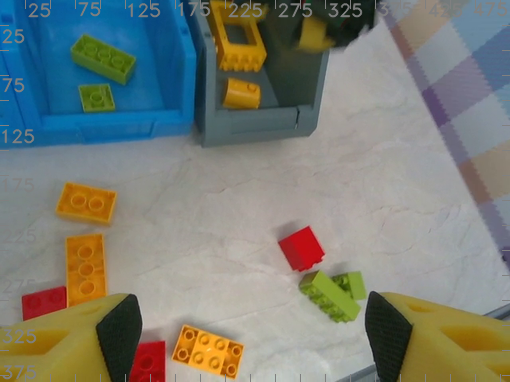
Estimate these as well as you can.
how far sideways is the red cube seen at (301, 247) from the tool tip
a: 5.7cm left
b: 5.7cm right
b
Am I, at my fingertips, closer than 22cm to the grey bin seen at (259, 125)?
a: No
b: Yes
a
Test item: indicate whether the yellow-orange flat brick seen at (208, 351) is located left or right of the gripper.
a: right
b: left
b
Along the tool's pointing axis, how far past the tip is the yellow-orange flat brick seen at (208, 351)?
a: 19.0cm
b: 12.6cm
b
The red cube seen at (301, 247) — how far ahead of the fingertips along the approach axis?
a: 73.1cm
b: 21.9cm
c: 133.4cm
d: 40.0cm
b
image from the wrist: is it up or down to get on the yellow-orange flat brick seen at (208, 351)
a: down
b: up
a
